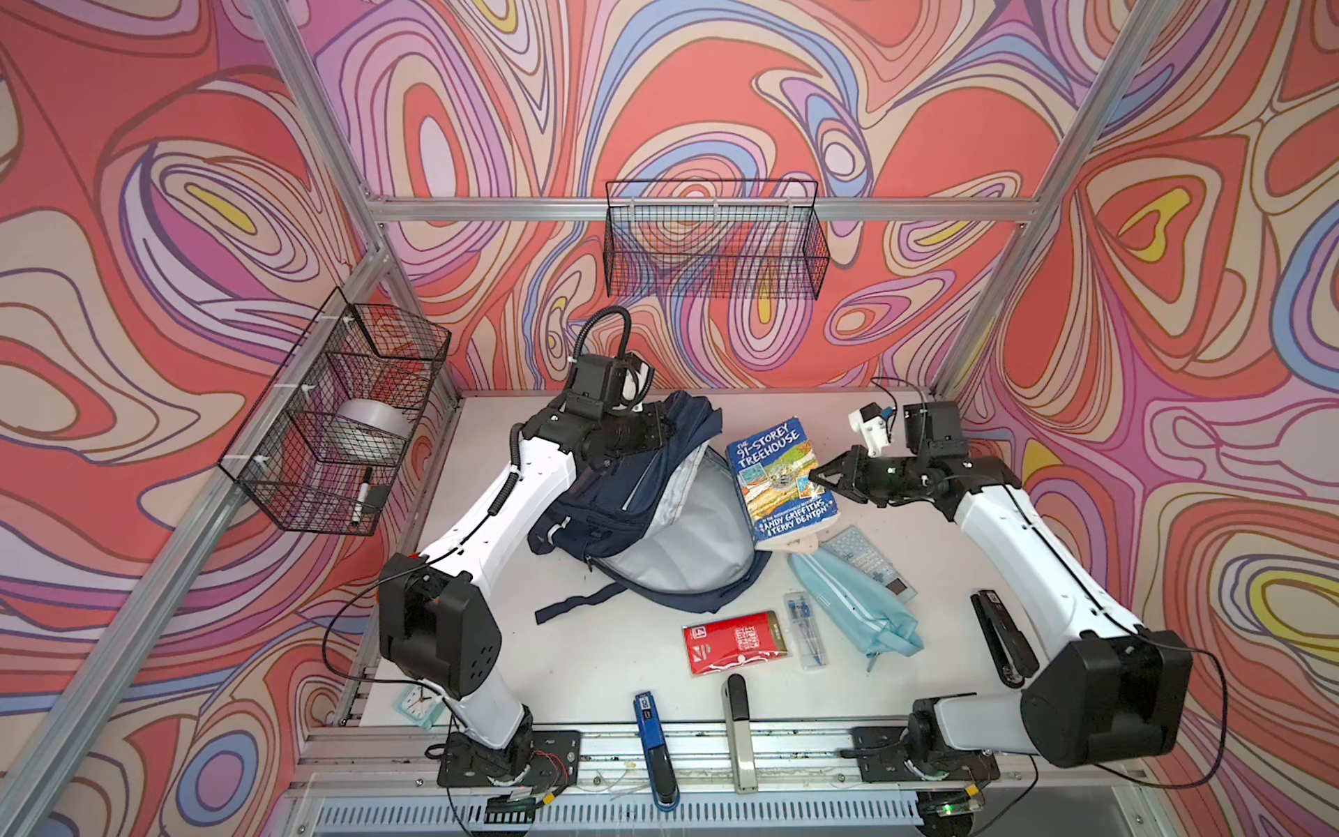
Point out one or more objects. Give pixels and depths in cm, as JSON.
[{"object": "grey calculator", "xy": [851, 542], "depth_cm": 96.6}, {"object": "black beige stapler", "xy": [739, 715], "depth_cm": 74.0}, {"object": "blue stapler", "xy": [646, 715], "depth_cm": 74.8}]
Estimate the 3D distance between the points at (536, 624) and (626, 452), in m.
0.357
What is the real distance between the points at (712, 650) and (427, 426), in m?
0.801
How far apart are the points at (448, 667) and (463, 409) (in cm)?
86.9
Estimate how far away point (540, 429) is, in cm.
58.9
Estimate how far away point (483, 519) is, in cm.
48.6
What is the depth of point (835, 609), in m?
0.872
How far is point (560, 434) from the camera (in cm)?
58.6
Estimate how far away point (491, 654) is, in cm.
50.1
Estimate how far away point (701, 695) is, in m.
0.807
